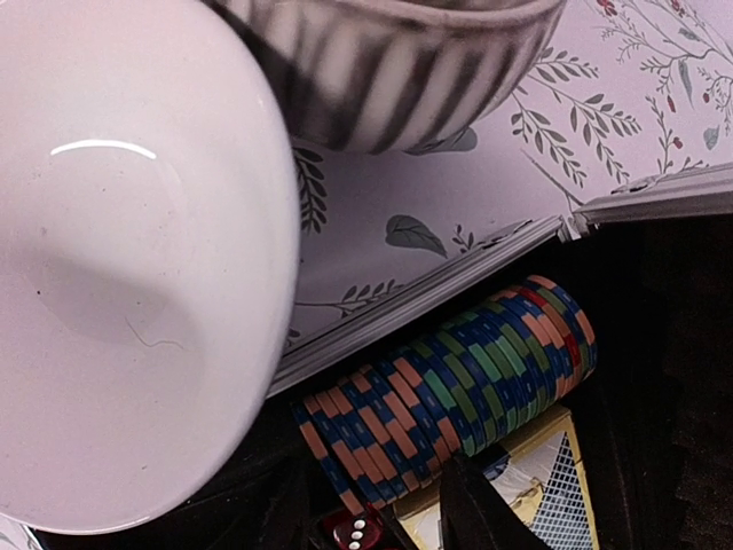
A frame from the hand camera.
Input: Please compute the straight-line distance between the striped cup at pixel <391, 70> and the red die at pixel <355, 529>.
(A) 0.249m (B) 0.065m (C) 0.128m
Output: C
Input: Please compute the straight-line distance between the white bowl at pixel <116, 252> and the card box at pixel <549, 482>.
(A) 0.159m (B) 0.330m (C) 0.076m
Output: A
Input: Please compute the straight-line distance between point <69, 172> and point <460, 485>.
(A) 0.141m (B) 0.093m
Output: A
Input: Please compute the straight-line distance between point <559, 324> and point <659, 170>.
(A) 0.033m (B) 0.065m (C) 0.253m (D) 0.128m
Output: D
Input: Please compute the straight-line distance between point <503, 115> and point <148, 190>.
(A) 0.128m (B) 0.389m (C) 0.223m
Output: A
